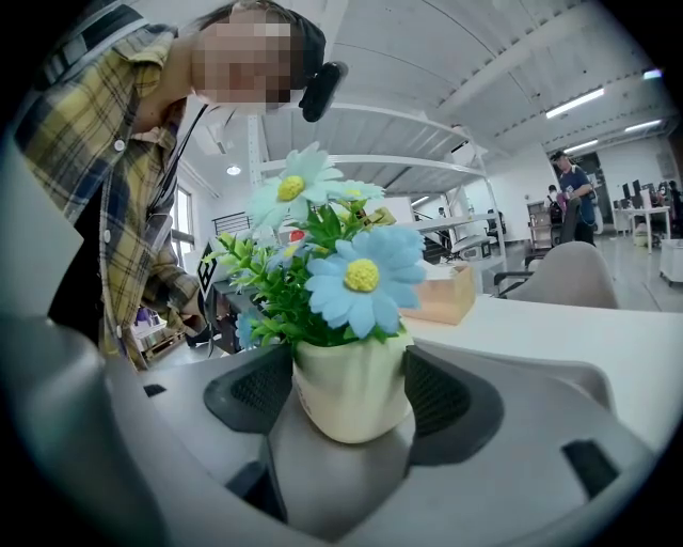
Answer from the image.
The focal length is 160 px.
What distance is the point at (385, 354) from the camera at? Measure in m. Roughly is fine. 0.08 m from the camera.
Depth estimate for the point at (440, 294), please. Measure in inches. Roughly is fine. Depth: 10 in.
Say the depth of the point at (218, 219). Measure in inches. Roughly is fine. 238 in.
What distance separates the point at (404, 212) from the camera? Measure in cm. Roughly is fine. Looks like 392 cm.
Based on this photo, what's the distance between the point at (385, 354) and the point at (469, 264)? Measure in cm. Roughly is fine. Around 159 cm.
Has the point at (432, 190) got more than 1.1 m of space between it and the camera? yes
